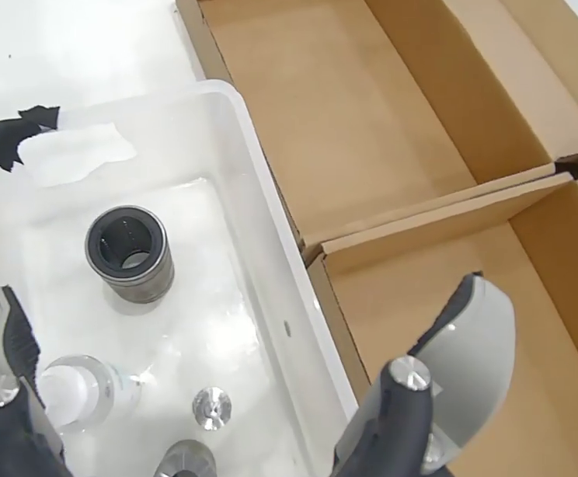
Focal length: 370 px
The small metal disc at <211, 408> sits 255 mm from the camera.
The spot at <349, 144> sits 358 mm from the camera.
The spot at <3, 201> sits 244 mm from the camera.
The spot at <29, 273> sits 258 mm from the camera.
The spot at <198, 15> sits 312 mm from the camera.
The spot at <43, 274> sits 261 mm from the camera.
